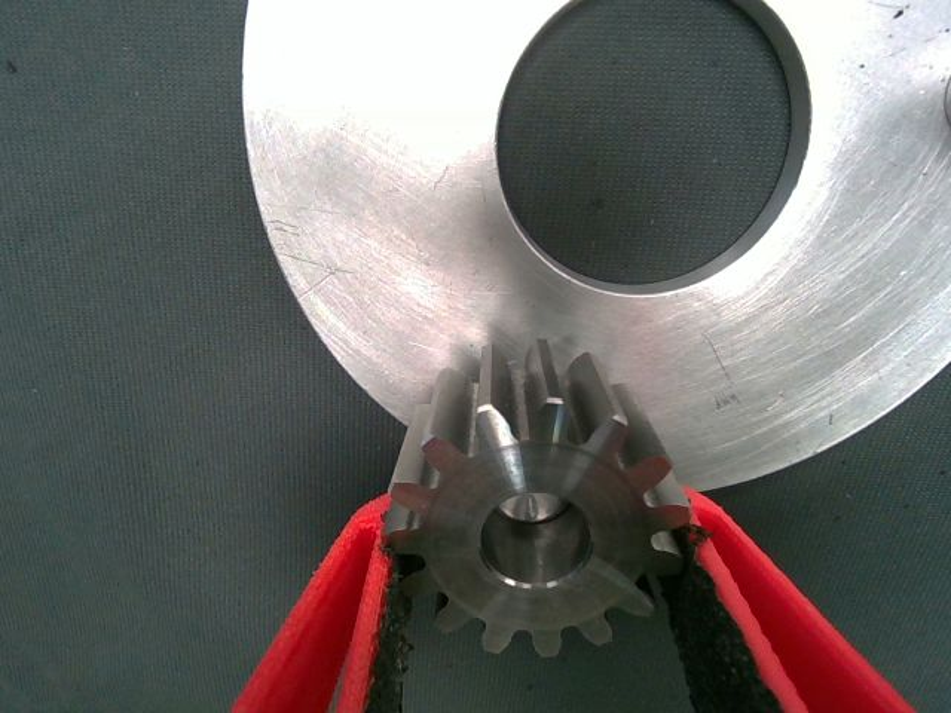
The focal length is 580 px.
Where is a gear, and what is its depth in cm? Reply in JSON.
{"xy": [510, 553], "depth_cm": 8.2}
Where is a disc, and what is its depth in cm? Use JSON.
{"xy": [758, 357], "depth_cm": 10.7}
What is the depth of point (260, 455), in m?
0.127
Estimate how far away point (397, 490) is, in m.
0.076
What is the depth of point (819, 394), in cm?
10.8
